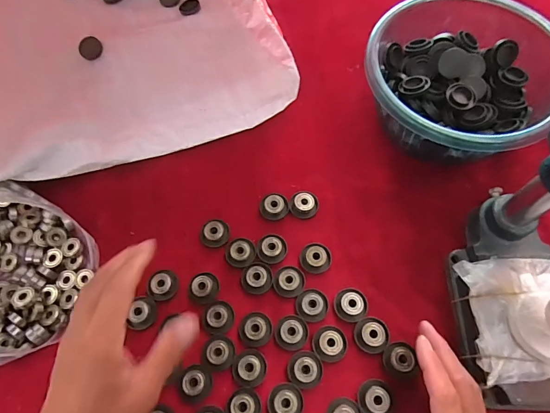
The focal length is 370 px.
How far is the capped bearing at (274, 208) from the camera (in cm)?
42.0
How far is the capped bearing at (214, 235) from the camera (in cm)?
41.1
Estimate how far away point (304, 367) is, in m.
0.341
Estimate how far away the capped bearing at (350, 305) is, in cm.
37.0
